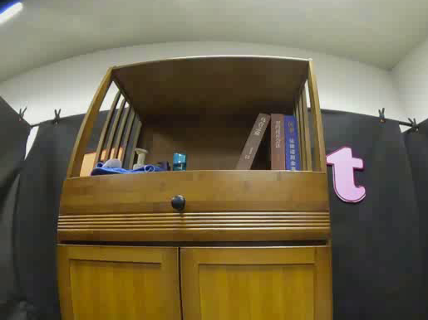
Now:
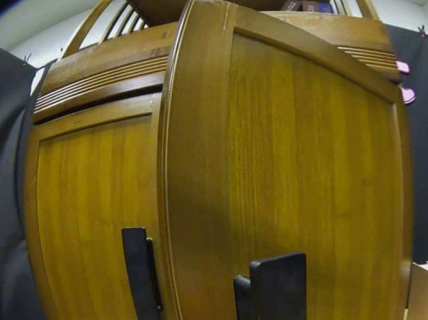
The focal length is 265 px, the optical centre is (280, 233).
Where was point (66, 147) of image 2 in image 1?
[95, 271]
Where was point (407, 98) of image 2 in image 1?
[358, 196]
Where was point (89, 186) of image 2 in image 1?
[117, 304]
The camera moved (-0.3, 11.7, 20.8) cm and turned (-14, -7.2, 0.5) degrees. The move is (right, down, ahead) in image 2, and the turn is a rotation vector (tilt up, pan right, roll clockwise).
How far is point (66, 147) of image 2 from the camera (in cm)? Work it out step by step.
Match in image 1: (95, 271)
Lens distortion: too large to triangulate
Estimated depth ≈ 26.7 cm
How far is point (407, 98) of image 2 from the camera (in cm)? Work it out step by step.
Match in image 1: (358, 196)
Lens distortion: too large to triangulate
Estimated depth ≈ 83.9 cm
